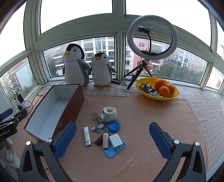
Q1. Can you tell me which is farther away, the white charger at pixel x=115, y=141 or the blue round lid at pixel x=114, y=126? Format: JSON
A1. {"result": "blue round lid"}

Q2. Tell me how wide the blue round lid at pixel x=114, y=126 is. (in centimetres) Format: JSON
A2. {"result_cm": 5.1}

Q3. depth check: the small blue bottle at pixel x=99, y=127 vs the blue card at pixel x=108, y=151, which is farther
Format: JSON
A3. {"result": "small blue bottle"}

Q4. Which of the patterned lighter at pixel x=87, y=135 and the tripod at pixel x=141, y=68 is at the greater distance from the camera? Format: JSON
A4. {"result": "tripod"}

